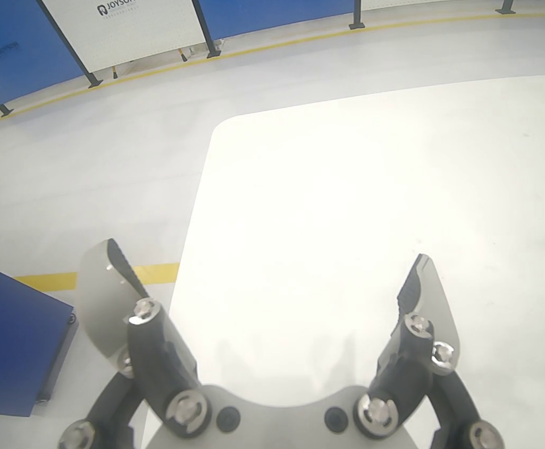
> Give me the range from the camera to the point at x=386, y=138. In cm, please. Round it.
Approximately 42 cm.
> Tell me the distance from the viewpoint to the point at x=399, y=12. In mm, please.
Approximately 2464 mm.
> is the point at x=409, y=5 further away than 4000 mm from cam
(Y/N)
N.
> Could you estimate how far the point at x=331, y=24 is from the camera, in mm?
Approximately 2646 mm.
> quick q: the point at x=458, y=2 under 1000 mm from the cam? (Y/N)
N.
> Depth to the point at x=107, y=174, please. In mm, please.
Approximately 1839 mm.
